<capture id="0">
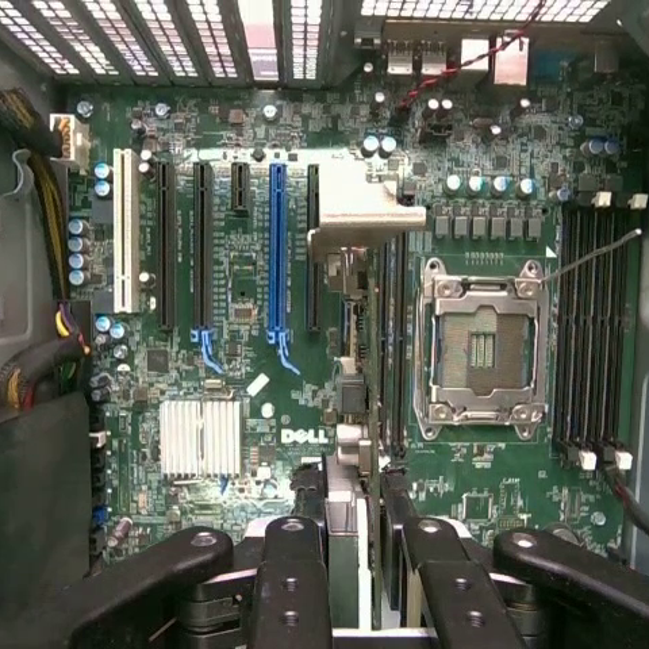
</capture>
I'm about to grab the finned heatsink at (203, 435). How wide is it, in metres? 0.05 metres
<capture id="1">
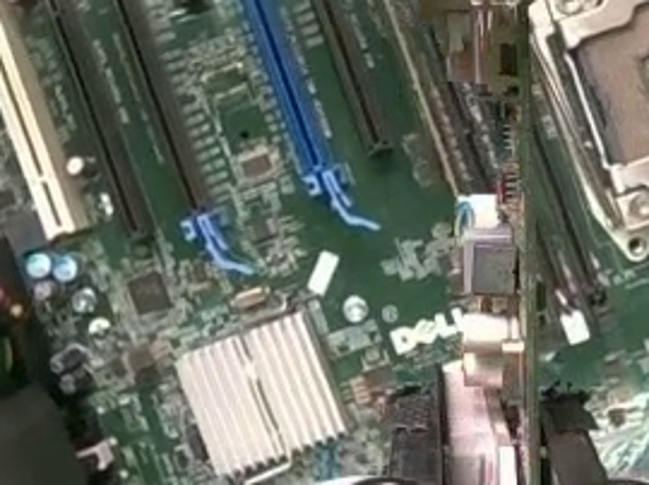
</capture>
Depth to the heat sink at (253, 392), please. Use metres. 0.30 metres
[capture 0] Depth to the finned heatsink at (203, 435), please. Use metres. 0.29 metres
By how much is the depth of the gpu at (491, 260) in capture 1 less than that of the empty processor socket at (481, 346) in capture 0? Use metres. 0.15 metres
